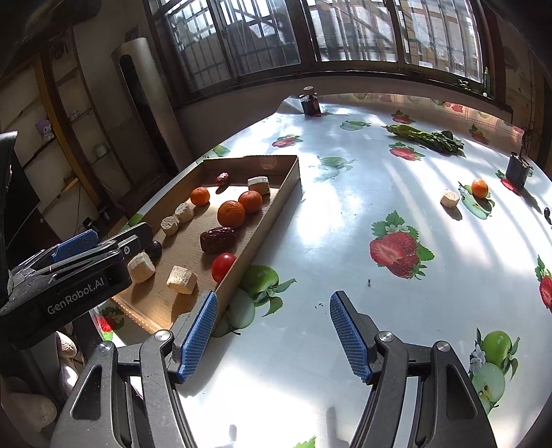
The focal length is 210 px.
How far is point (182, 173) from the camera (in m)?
0.400
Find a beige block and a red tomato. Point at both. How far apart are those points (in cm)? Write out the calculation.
Beige block: at (183, 280), depth ≈ 19.4 cm
Red tomato: at (225, 260), depth ≈ 20.1 cm
Offset across the image ≈ 4.7 cm
Depth offset = 20.1 - 19.4 = 0.7 cm
Straight-line distance = sqrt(offset across the image^2 + depth offset^2) = sqrt(4.7^2 + 0.7^2) = 4.8 cm
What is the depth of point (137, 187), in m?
1.333
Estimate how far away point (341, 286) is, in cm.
18.5
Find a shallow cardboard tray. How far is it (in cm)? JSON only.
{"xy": [150, 304], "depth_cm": 21.4}
